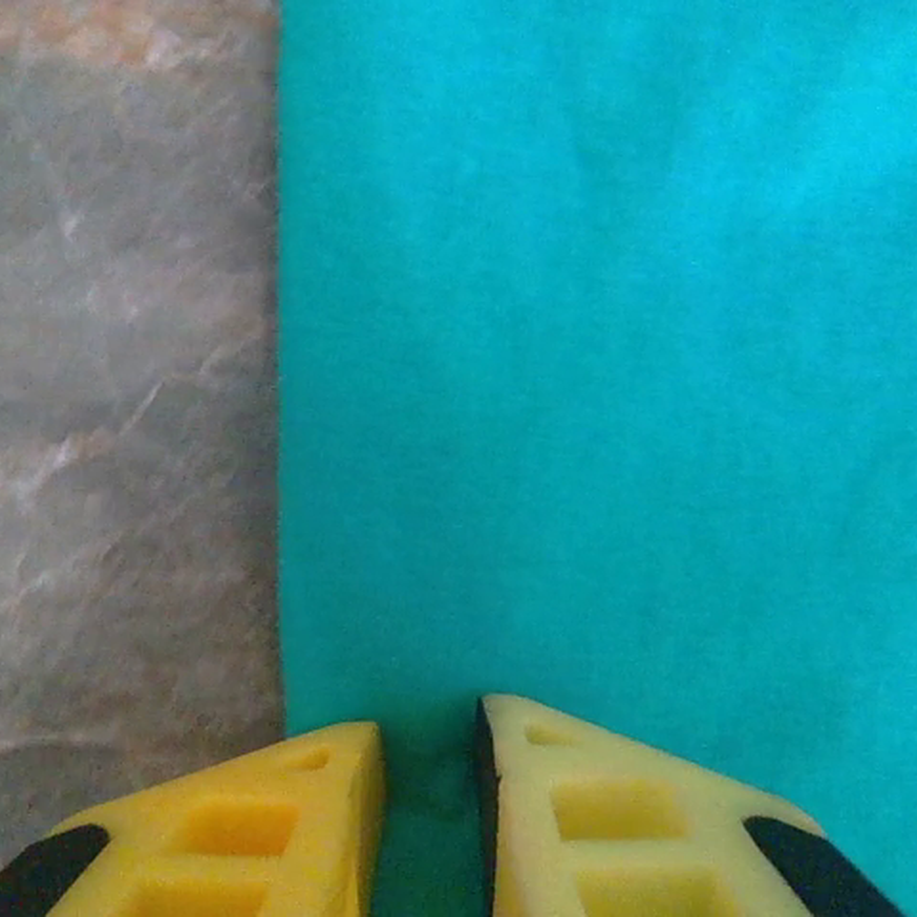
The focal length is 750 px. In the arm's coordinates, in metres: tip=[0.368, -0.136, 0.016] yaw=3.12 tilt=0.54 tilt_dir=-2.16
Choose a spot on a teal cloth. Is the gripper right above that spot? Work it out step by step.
Teal cloth: at (660, 285)
Spot straight below the gripper: (424, 738)
Offset right in the image ≈ 0.035 m
Offset up in the image ≈ 0.058 m
Image right, in the arm's axes = (cos(yaw), sin(yaw)) = (cos(3.12), sin(3.12)) = (-1.000, 0.022)
Image up, in the arm's axes = (-sin(yaw), cos(yaw)) = (-0.022, -1.000)
Move = offset right × image right + offset up × image up = 0.035 × (-1.000, 0.022) + 0.058 × (-0.022, -1.000) = (-0.036, -0.057) m
Target = tip + move = (0.368, -0.136) + (-0.036, -0.057) = (0.332, -0.193) m
Distance to move = √((-0.036)² + (-0.057)²) = 0.067 m
Lined up (within 0.02 m)? 0.067 ≥ 0.02, so no
